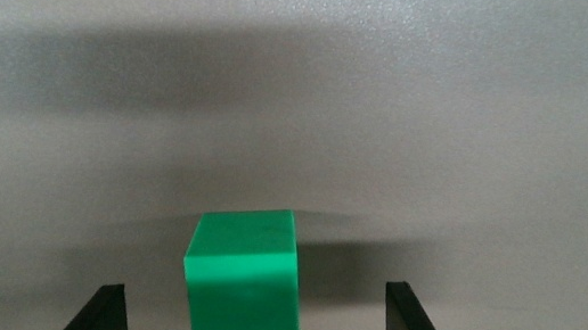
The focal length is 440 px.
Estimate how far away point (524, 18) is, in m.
0.150
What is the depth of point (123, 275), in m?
0.172
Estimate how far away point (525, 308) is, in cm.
17.7
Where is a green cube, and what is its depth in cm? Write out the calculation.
Location: (241, 260)
Edges: (187, 282), (296, 278)
Span in the image = √((296 − 187)² + (282 − 278)²) = 109 px
True span ≈ 3.3 cm
Depth = focal length × true span ÷ span in the image = 440 × 3.3 ÷ 109 = 13.3 cm
